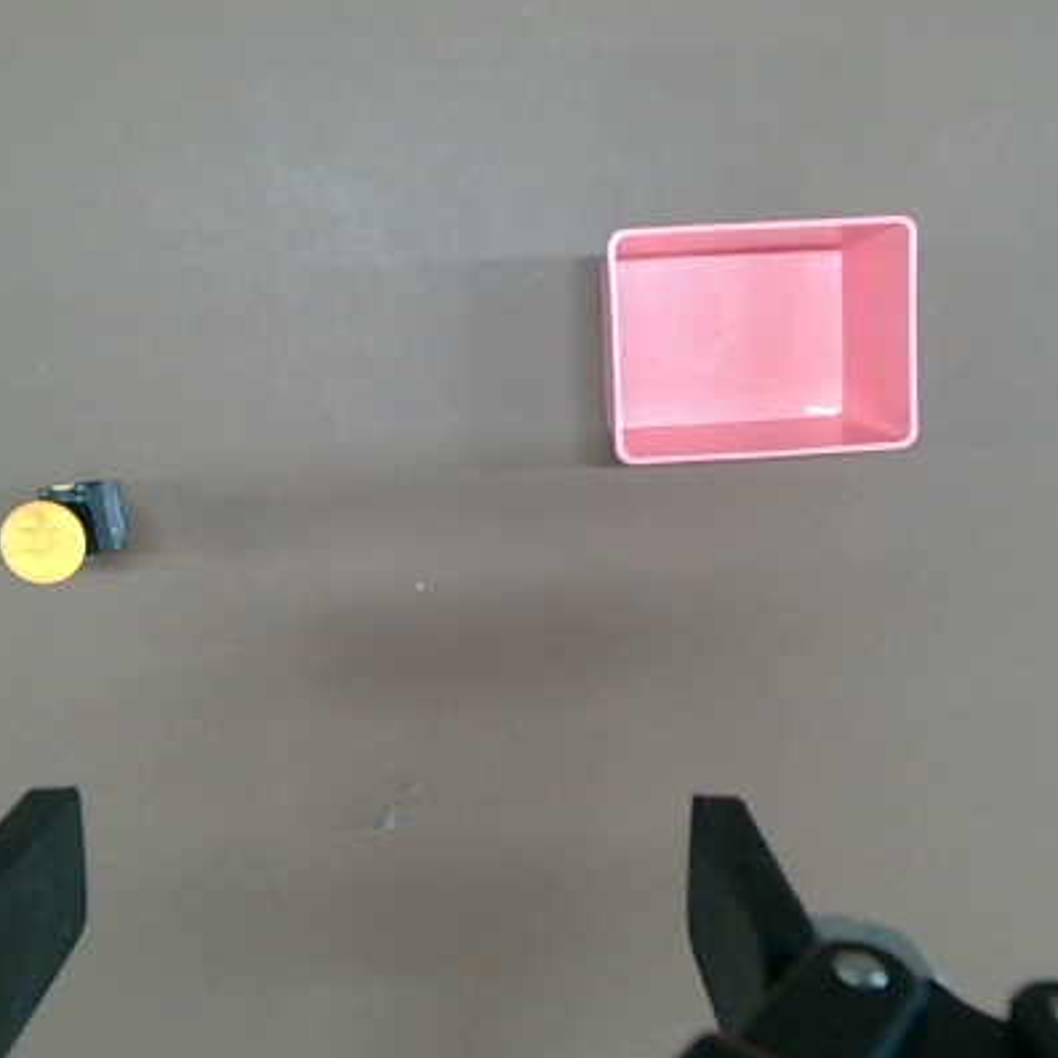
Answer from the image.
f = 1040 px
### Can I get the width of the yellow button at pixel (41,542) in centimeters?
3.8

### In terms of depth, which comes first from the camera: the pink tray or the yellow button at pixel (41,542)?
yellow button

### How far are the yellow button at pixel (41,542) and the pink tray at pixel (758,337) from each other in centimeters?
37.1

